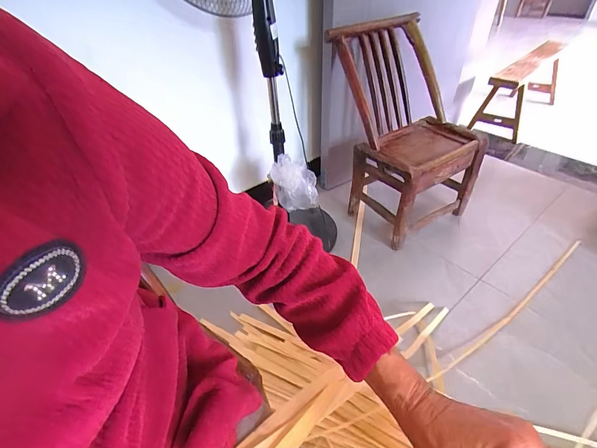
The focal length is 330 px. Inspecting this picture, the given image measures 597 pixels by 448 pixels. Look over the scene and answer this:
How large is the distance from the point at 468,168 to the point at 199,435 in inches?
45.51

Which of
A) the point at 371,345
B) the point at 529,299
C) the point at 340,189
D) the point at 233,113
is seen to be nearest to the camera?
the point at 371,345

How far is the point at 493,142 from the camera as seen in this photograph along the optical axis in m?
1.74

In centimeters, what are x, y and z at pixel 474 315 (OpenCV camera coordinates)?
(49.3, 25.6, 92.3)

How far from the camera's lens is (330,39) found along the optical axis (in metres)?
1.08

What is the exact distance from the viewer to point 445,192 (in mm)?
1300

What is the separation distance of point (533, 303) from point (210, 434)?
1027 mm

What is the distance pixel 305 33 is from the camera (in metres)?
1.14

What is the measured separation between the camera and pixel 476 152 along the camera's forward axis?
1089 mm

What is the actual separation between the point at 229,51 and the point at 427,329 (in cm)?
92.6

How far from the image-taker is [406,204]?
1053 millimetres

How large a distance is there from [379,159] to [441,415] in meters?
0.87

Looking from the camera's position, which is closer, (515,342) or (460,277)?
(515,342)

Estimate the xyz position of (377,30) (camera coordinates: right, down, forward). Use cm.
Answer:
(27.9, -68.2, 115.9)

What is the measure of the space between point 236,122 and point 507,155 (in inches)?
56.78

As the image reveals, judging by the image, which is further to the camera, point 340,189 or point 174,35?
point 340,189

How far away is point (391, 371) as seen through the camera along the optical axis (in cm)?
29.1

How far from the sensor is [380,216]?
1.25 metres

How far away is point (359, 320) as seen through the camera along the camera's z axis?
1.018 feet

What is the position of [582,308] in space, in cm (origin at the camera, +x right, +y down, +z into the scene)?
(82.8, 24.5, 95.9)

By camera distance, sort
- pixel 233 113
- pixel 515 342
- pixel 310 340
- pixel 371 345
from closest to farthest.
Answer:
pixel 371 345, pixel 310 340, pixel 515 342, pixel 233 113

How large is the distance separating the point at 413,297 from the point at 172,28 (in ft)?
3.54

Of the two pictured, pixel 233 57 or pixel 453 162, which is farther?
pixel 453 162
